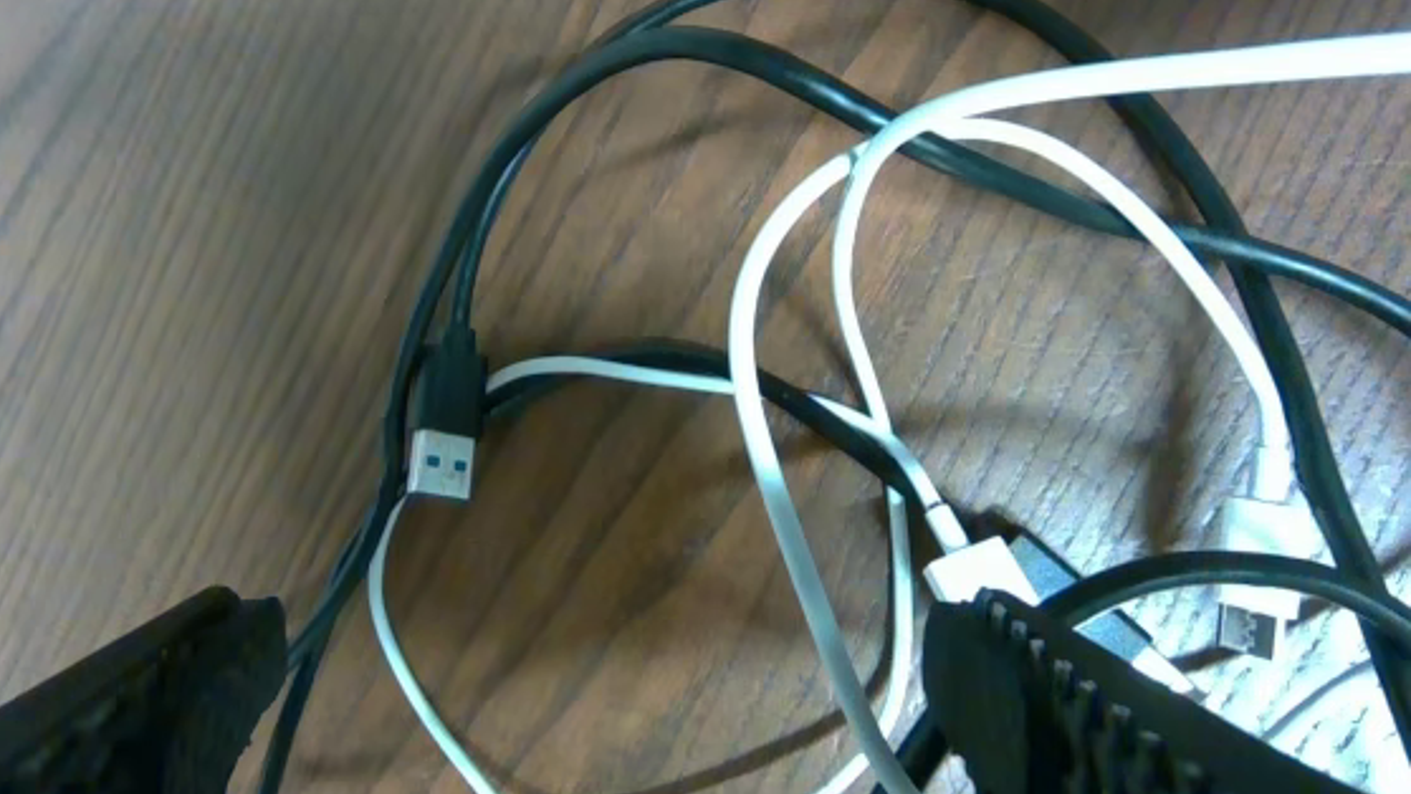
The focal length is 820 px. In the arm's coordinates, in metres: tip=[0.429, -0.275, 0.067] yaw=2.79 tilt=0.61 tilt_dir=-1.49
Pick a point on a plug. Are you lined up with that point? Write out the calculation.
Plug: at (453, 370)
Spot straight below the gripper: (703, 550)
Gap right in the picture ~ -0.048 m
Gap up in the picture ~ 0.035 m
Picture right, in the arm's axes = (cos(yaw), sin(yaw)) = (cos(2.79), sin(2.79)) = (-0.939, 0.344)
Picture up, in the arm's axes = (-sin(yaw), cos(yaw)) = (-0.344, -0.939)
Move = gap right * picture right + gap up * picture up = -0.048 * (-0.939, 0.344) + 0.035 * (-0.344, -0.939) = (0.033, -0.049) m
Goal = tip + move = (0.429, -0.275) + (0.033, -0.049) = (0.462, -0.324) m
Length of the move = sqrt(0.033**2 + (-0.049)**2) = 0.059 m
Lined up (within 0.02 m)? 0.059 >= 0.02, so no
